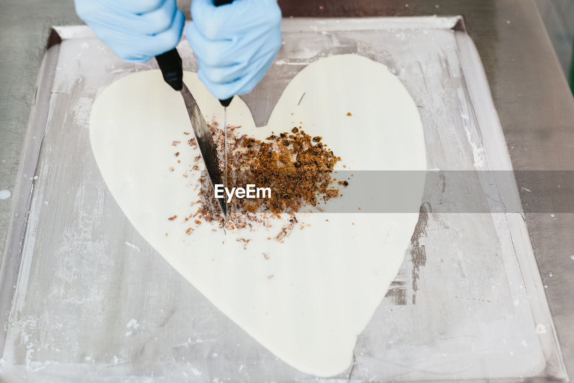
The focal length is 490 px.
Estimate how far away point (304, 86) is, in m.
0.661
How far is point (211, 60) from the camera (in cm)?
48.5
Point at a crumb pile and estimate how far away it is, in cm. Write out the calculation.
Pixel: (270, 170)
Edge pixels: (201, 187), (339, 159)
Apparent size = √((339 − 201)² + (187 − 159)²) = 141 px
Real size ≈ 17.3 cm
Distance = focal length × real size / apparent size = 490 × 17.3 / 141 = 60.1 cm
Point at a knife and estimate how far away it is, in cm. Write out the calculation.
Pixel: (197, 120)
Edge pixels: (166, 51), (226, 220)
Apparent size = √((226 − 166)² + (220 − 51)²) = 179 px
Real size ≈ 21.4 cm
Distance = focal length × real size / apparent size = 490 × 21.4 / 179 = 58.6 cm
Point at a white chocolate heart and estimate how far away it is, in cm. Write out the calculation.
Pixel: (305, 259)
Edge pixels: (96, 100), (393, 275)
Apparent size = √((393 − 96)² + (275 − 100)²) = 345 px
Real size ≈ 41.5 cm
Distance = focal length × real size / apparent size = 490 × 41.5 / 345 = 58.9 cm
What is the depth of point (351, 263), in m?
0.571
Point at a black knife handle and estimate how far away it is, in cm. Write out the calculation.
Pixel: (171, 68)
Edge pixels: (166, 51), (178, 90)
Apparent size = √((178 − 166)² + (90 − 51)²) = 41 px
Real size ≈ 4.3 cm
Distance = focal length × real size / apparent size = 490 × 4.3 / 41 = 51.4 cm
